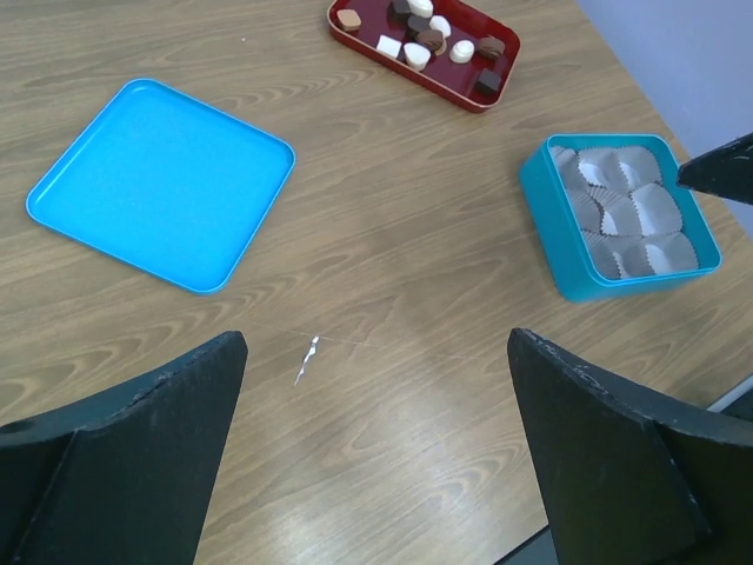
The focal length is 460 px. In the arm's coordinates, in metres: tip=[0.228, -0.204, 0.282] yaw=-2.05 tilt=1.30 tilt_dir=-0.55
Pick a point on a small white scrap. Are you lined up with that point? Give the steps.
Small white scrap: at (312, 350)
Where the gripper would land, going straight down: (300, 431)
Offset right in the picture: about 0.006 m
Offset up in the picture: about 0.072 m
Picture right, in the arm's axes = (cos(yaw), sin(yaw)) = (cos(-2.05), sin(-2.05)) = (-0.461, -0.887)
Picture up, in the arm's axes = (-sin(yaw), cos(yaw)) = (0.887, -0.461)
Move = offset right * picture right + offset up * picture up = 0.006 * (-0.461, -0.887) + 0.072 * (0.887, -0.461) = (0.061, -0.039) m
Target = tip + move = (0.228, -0.204) + (0.061, -0.039) = (0.289, -0.243) m
Length of the move = sqrt(0.061^2 + (-0.039)^2) = 0.072 m
Lined up (within 0.02 m)? 0.072 >= 0.02, so no
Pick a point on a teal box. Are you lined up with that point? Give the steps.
Teal box: at (579, 281)
Where the gripper would land, going straight down: (300, 431)
Offset right in the picture: about 0.279 m
Offset up in the picture: about 0.155 m
Picture right, in the arm's axes = (cos(yaw), sin(yaw)) = (cos(-2.05), sin(-2.05)) = (-0.461, -0.887)
Picture up, in the arm's axes = (-sin(yaw), cos(yaw)) = (0.887, -0.461)
Move = offset right * picture right + offset up * picture up = 0.279 * (-0.461, -0.887) + 0.155 * (0.887, -0.461) = (0.009, -0.319) m
Target = tip + move = (0.228, -0.204) + (0.009, -0.319) = (0.237, -0.523) m
Length of the move = sqrt(0.009^2 + (-0.319)^2) = 0.319 m
Lined up (within 0.02 m)? 0.319 >= 0.02, so no
